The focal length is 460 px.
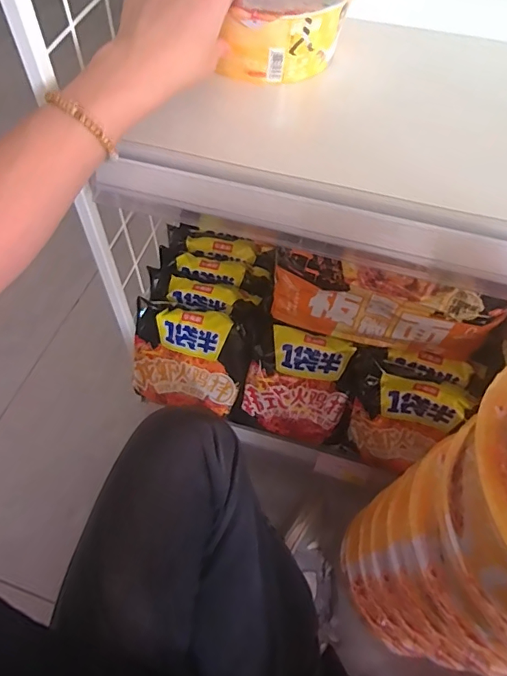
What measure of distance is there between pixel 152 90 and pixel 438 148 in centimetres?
37.9

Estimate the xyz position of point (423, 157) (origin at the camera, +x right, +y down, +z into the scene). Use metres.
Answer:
(0.208, -0.220, 0.555)

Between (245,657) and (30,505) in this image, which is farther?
(30,505)

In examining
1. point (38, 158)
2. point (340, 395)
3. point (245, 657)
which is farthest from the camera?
point (340, 395)

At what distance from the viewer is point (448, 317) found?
1.538 ft

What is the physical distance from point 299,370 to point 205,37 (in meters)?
0.371

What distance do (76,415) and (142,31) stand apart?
668mm

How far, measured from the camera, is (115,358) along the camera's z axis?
86.7 cm

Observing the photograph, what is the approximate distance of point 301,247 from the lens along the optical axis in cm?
47.2

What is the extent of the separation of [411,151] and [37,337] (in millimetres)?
684

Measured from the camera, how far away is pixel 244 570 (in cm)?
48.8

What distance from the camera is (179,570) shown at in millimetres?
458

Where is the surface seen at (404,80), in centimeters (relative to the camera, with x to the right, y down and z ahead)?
(16.9, -28.9, 50.3)

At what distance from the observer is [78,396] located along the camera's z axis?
2.738 ft

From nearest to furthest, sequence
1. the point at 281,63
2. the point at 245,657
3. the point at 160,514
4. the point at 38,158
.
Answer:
the point at 38,158
the point at 281,63
the point at 160,514
the point at 245,657

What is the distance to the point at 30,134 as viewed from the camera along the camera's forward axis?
28.6 centimetres

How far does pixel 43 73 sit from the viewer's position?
0.993 feet

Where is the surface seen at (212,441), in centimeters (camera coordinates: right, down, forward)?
(-4.1, 10.5, 48.1)

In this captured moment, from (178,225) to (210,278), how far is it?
0.098 m

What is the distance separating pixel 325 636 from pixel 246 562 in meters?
0.174

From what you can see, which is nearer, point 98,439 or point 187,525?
point 187,525

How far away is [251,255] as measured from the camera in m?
0.628
